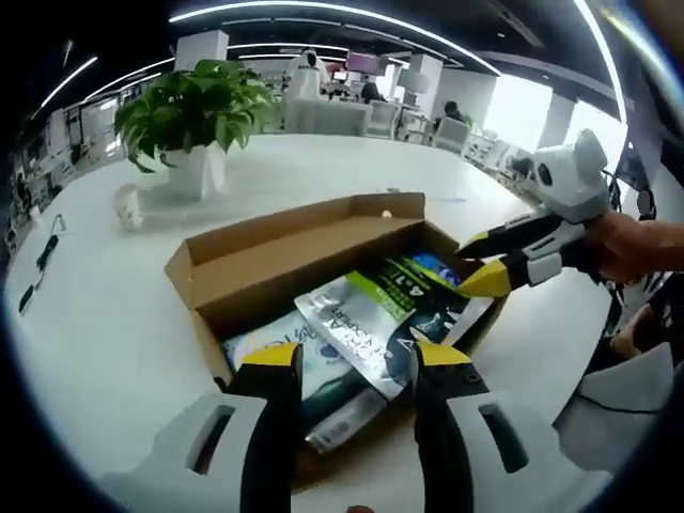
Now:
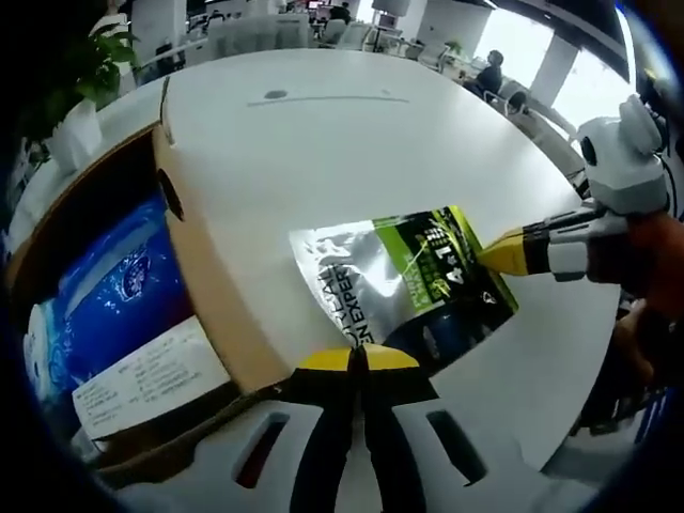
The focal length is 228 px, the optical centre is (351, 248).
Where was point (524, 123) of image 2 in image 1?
[530, 188]
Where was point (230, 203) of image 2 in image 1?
hidden
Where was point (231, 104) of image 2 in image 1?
[368, 192]
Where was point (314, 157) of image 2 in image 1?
hidden
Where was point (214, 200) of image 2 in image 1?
hidden
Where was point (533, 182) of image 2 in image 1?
hidden
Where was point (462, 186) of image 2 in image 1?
hidden
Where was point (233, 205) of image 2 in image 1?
hidden
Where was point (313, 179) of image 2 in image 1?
hidden
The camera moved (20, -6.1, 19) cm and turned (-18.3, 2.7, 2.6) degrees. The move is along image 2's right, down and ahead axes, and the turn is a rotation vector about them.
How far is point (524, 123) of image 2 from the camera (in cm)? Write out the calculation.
In image 1: (530, 188)
Lens distortion: too large to triangulate
Depth by eye: about 276.8 cm
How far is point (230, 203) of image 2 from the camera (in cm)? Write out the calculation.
In image 1: hidden, so can't triangulate
Depth by eye: about 16.9 cm
